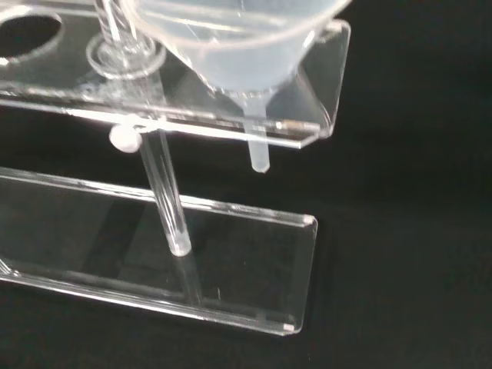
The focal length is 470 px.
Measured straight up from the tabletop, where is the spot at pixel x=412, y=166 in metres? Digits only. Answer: 0.000
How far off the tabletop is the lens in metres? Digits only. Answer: 0.311
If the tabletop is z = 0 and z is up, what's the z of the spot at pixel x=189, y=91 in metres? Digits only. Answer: 0.183
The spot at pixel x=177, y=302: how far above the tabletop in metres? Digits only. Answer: 0.000
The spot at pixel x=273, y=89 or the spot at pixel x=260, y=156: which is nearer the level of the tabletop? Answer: spot at pixel x=260, y=156
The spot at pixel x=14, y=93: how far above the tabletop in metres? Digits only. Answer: 0.183
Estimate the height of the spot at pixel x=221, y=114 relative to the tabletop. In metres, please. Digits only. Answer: 0.183
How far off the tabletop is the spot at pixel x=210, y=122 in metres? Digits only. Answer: 0.180
